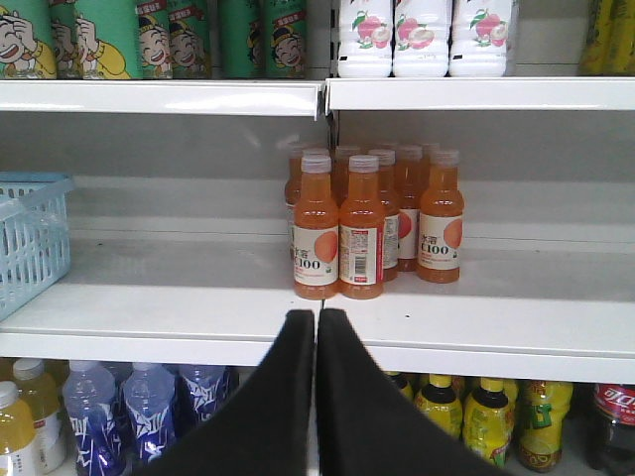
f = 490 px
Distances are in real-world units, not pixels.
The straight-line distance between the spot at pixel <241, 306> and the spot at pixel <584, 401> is 59.4 centimeters.
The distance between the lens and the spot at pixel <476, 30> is 53.6 centimeters.
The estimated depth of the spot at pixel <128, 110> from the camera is 50.5 centimeters.
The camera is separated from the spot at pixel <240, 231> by 91.2 centimeters.
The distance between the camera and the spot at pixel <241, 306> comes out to 66.6 centimeters.
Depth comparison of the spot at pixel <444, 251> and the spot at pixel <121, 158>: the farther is the spot at pixel <121, 158>.
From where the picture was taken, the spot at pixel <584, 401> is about 81.5 centimeters away.
